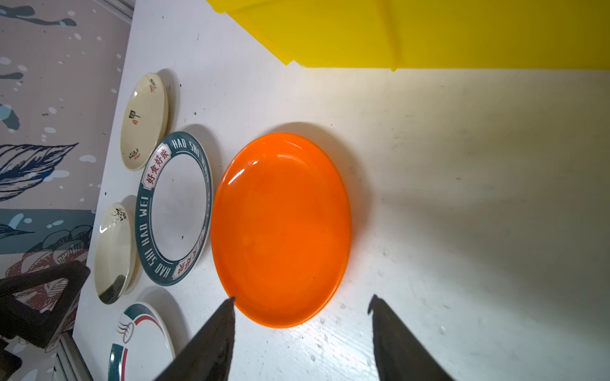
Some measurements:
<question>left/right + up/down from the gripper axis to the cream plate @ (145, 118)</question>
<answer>0.282 meters left, then 0.022 meters up</answer>
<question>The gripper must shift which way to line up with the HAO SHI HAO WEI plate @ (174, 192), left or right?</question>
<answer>left</answer>
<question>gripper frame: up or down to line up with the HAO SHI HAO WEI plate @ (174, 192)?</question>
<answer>down</answer>
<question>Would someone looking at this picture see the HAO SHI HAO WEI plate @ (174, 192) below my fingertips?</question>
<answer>no</answer>
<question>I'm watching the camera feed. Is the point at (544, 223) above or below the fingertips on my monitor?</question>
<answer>above</answer>
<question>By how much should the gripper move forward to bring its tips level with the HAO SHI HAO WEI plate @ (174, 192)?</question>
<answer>0.199 meters</answer>
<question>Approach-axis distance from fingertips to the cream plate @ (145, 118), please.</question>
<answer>0.324 meters</answer>
